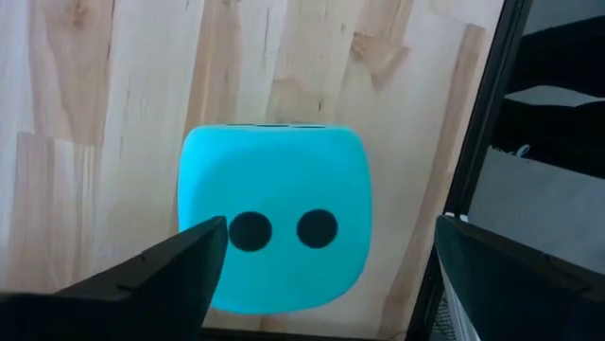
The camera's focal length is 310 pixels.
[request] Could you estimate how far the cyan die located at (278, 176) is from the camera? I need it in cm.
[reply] 11.8 centimetres
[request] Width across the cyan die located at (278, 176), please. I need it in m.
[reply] 0.076 metres
